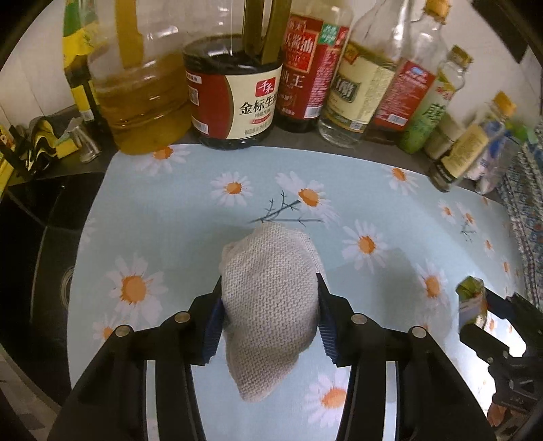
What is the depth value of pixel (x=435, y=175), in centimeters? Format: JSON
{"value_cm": 24.6}
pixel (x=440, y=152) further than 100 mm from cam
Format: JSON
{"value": true}
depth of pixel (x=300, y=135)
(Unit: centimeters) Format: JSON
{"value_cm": 24.8}
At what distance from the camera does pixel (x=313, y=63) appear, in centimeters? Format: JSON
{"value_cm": 15.8}
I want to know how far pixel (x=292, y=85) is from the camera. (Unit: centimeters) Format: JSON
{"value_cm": 18.9}
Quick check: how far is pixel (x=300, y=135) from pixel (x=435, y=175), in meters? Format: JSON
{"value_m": 0.221}
